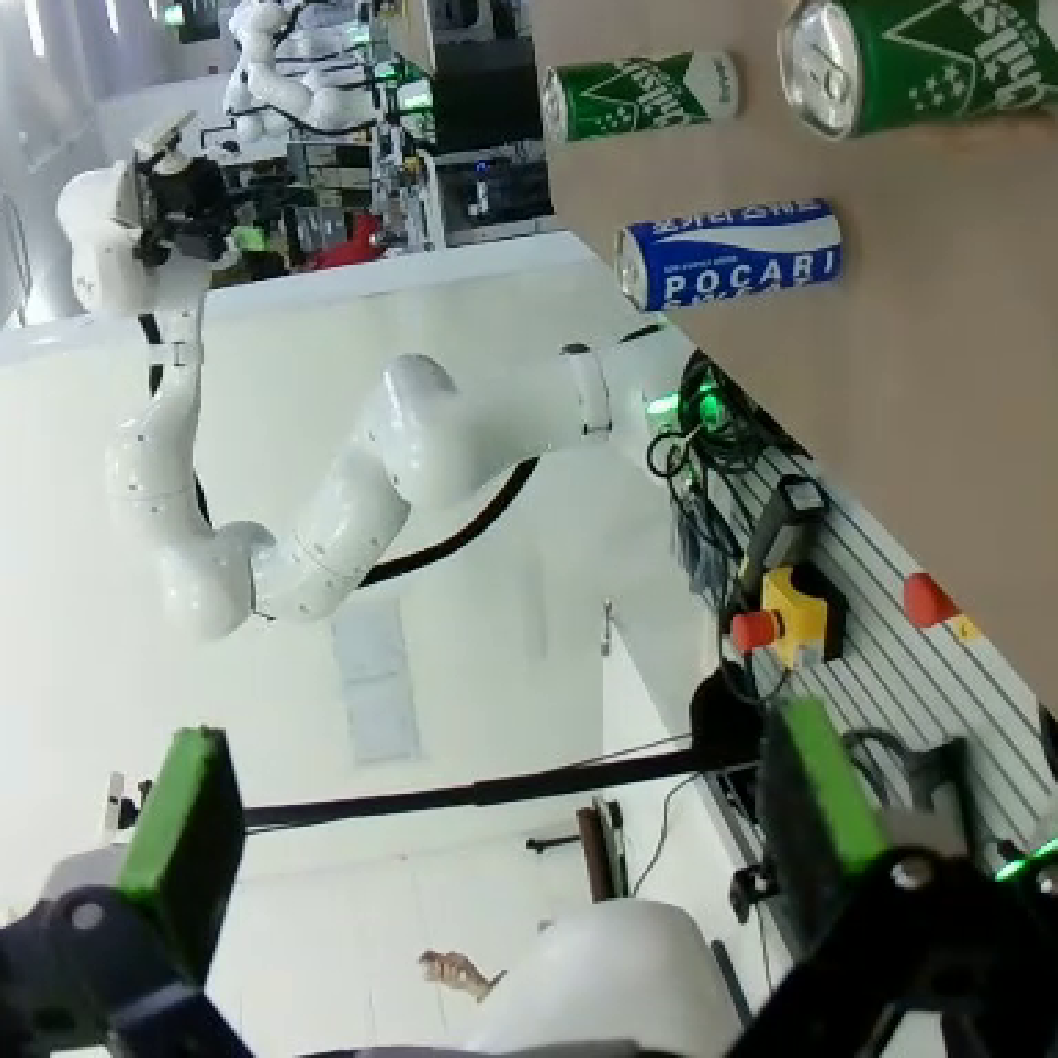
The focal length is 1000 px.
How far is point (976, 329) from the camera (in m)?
0.427
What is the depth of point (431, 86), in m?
2.876
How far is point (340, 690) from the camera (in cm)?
246.3
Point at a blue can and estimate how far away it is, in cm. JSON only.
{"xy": [764, 246], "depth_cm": 53.8}
